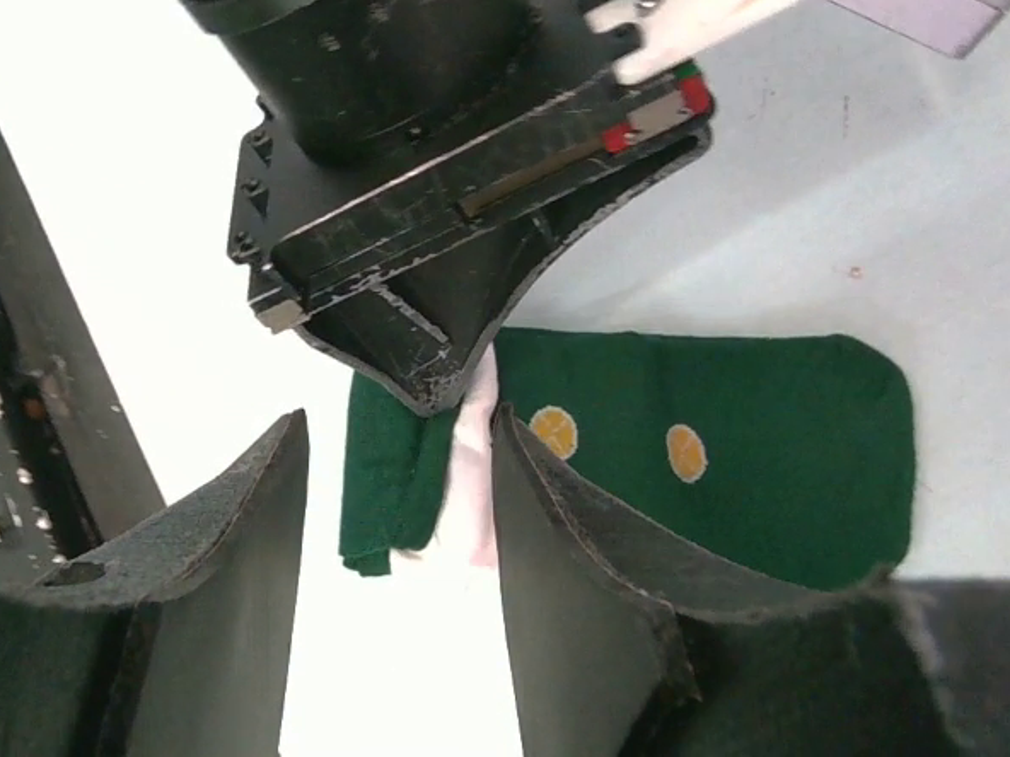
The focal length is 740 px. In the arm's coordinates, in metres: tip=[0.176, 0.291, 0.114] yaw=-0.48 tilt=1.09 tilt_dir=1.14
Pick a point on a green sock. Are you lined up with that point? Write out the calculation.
Green sock: at (744, 433)
Where the gripper would land, going straight down: (424, 450)
Offset right in the picture ≈ 0.102 m
Offset up in the picture ≈ 0.006 m
Picture right, in the arm's axes = (cos(yaw), sin(yaw)) = (cos(-0.48), sin(-0.48)) = (0.887, -0.462)
Picture up, in the arm's axes = (-sin(yaw), cos(yaw)) = (0.462, 0.887)
Move = offset right × picture right + offset up × picture up = 0.102 × (0.887, -0.462) + 0.006 × (0.462, 0.887) = (0.093, -0.042) m
Goal = tip + move = (0.176, 0.291) + (0.093, -0.042) = (0.269, 0.249) m
Length of the move = √(0.093² + (-0.042)²) = 0.102 m
Lined up (within 0.02 m)? 0.102 ≥ 0.02, so no
